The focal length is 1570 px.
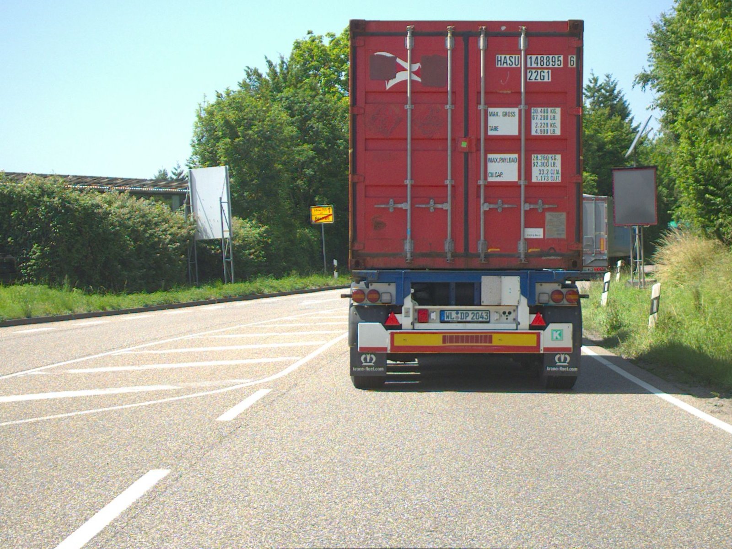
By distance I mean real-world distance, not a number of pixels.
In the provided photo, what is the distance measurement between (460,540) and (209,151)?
56114 millimetres

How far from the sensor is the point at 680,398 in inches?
636

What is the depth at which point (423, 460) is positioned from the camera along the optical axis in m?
11.3

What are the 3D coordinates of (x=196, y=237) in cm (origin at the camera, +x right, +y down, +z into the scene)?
(-533, -115, 4943)

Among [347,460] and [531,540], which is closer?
[531,540]

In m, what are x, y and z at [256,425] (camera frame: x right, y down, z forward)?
(-0.94, 1.29, 13.54)

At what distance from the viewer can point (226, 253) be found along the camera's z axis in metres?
53.7

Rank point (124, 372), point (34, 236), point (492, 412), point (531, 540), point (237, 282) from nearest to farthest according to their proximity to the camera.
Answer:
point (531, 540)
point (492, 412)
point (124, 372)
point (34, 236)
point (237, 282)

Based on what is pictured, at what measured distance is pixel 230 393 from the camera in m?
16.5

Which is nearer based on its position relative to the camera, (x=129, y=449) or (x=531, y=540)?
(x=531, y=540)

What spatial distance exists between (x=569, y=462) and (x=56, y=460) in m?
3.71

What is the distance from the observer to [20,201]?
42.3 meters

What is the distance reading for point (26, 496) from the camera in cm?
970

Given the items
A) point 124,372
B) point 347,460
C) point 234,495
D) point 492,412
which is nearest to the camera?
point 234,495

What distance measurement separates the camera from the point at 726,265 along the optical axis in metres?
35.8

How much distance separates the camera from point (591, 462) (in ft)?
36.9

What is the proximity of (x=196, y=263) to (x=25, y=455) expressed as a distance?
3771cm

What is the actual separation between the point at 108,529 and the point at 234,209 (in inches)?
1694

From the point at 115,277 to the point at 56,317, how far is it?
34.1ft

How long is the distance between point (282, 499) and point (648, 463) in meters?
3.03

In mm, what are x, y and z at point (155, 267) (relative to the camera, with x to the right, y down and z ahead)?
(-6200, -197, 46249)

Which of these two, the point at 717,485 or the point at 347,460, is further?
the point at 347,460

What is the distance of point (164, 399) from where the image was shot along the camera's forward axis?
627 inches
